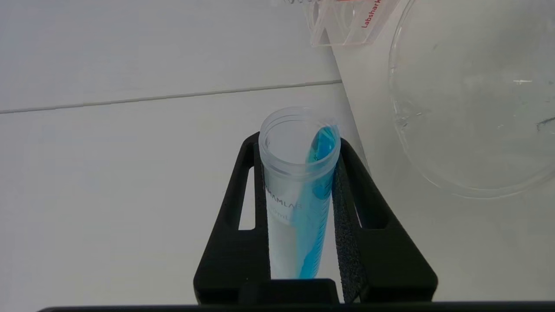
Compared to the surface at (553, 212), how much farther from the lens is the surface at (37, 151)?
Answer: 144 mm
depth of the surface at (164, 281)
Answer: 299 mm
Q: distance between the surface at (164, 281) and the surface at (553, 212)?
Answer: 339 mm
